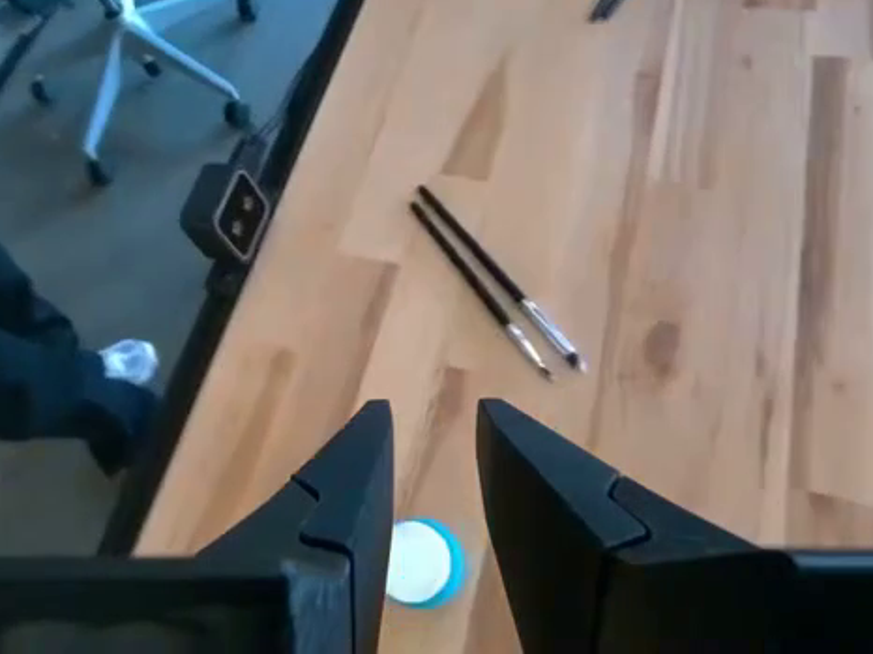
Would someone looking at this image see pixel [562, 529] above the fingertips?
no
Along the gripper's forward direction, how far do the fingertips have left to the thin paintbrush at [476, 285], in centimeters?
~24.4 centimeters
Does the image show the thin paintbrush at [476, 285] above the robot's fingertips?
yes
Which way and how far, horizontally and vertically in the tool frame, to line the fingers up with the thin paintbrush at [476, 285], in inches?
right: 1.6 inches, then down: 2.1 inches
